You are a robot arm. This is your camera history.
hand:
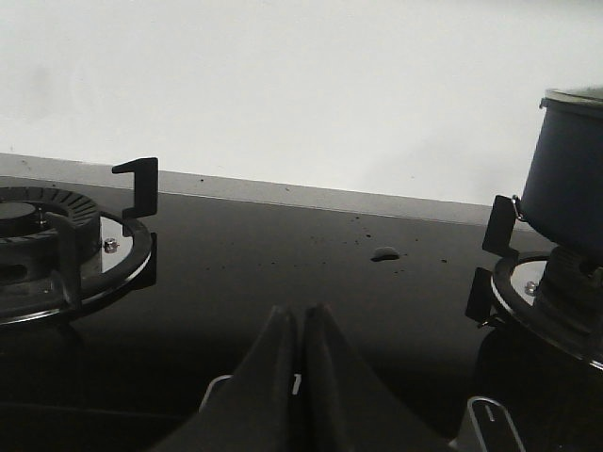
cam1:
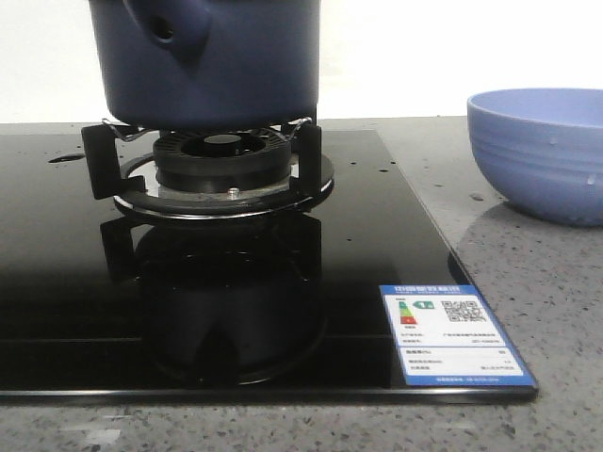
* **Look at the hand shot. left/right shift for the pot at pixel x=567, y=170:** 16.6 cm right.
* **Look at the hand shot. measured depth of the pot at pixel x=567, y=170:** 28.8 cm.
